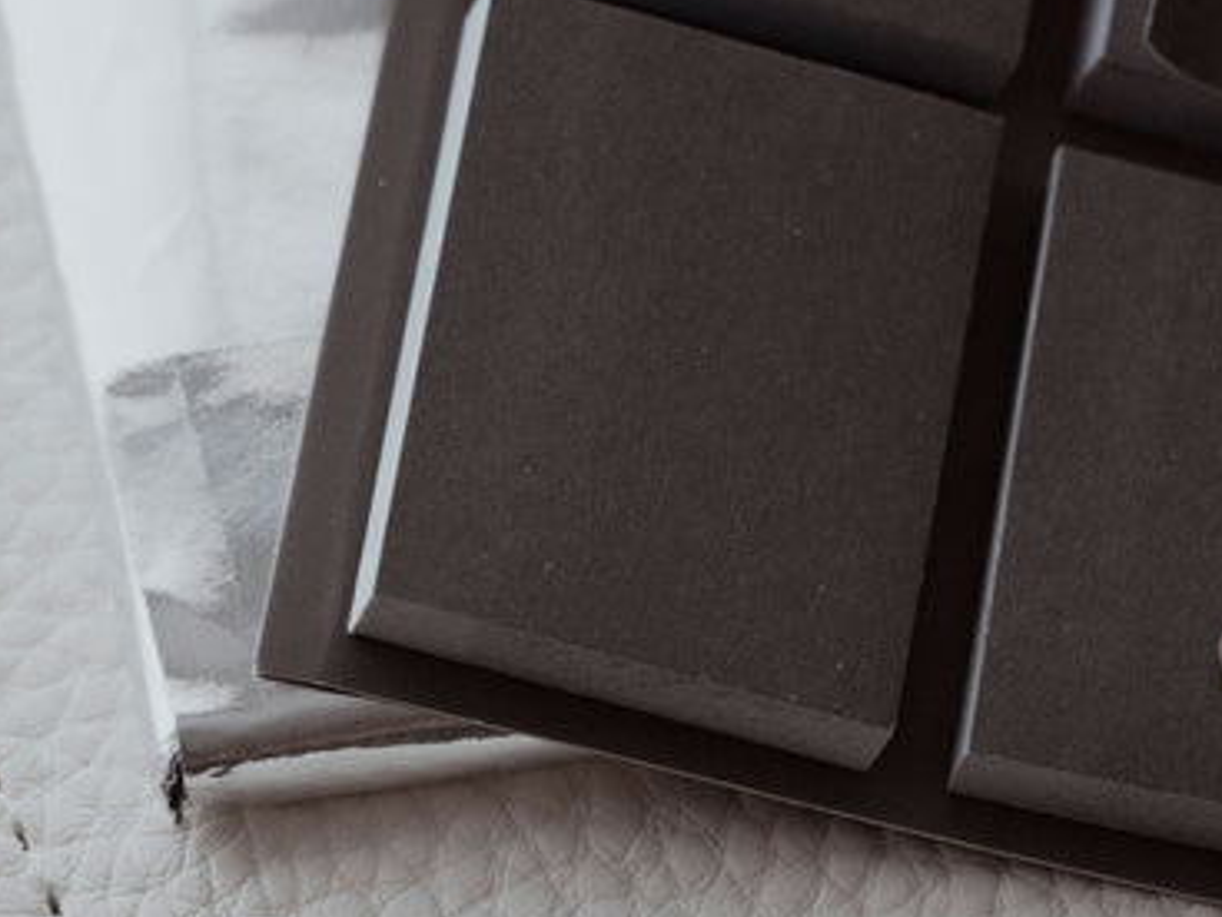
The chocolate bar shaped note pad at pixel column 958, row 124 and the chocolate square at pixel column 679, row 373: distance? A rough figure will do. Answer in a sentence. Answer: The distance is about 2 cm.
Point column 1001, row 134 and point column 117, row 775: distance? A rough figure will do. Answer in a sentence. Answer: The distance is about 5 cm.
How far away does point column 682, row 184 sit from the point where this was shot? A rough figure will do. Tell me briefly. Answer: 24 cm.
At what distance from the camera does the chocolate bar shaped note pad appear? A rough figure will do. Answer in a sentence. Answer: The depth is 24 cm.
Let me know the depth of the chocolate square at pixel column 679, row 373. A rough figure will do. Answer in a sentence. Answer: The depth is 24 cm.
